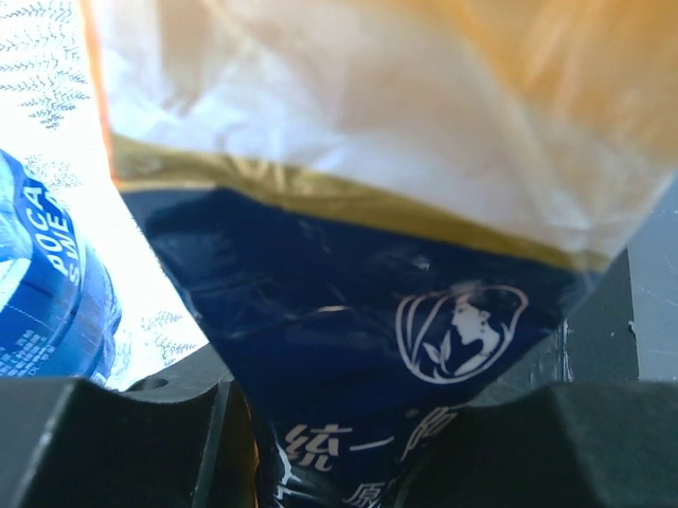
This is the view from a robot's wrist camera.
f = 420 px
Prompt: Tell me the distance between the camera and the surface at <54, 193>. In cm, please. Leave out the unit.
Response: 25.5

Prompt: Give the 3D distance separating the surface at <598, 256> and the surface at <255, 319>. In cm, please. Leave out the unit.
Response: 4.0

Prompt: Estimate the camera's range to the surface at <255, 319>. In cm, please. Leave out the unit.
Response: 5.1

Prompt: distance between the surface at <299, 78> and the surface at <337, 490>? In cm, please. Leave out the unit.
Response: 7.1

Prompt: How far are the surface at <143, 300> and the surface at <54, 193> from each other? In cm, please. Leave out the unit.
Response: 9.1

Prompt: Camera-wise, the surface at <337, 490> or the surface at <598, 256>, which is closer?
Response: surface at <598, 256>

Prompt: Which object has the greater depth, the surface at <143, 300> or the surface at <299, 78>?
Response: surface at <143, 300>

Prompt: Tell me how far into the scene the surface at <447, 384> sits, measured from the camera. In cm, please. Leave out the unit.
Response: 5.7

